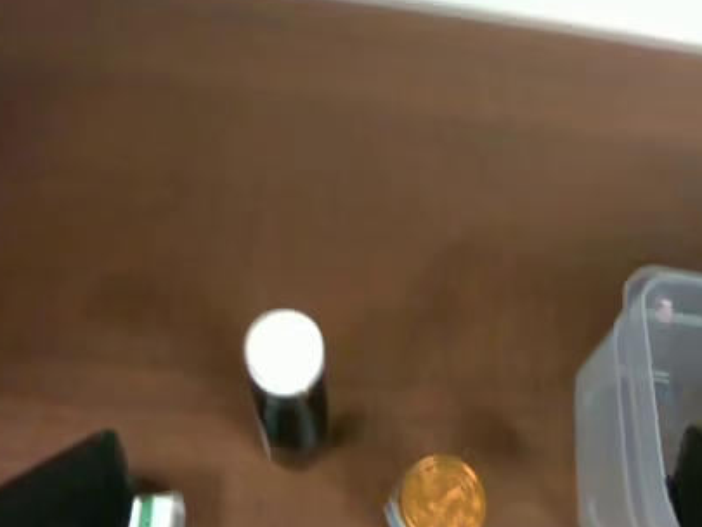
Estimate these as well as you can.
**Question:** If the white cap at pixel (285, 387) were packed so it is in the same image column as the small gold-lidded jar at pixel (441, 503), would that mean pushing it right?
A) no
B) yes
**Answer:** B)

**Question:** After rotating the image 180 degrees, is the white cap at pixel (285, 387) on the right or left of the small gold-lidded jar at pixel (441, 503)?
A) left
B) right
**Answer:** B)

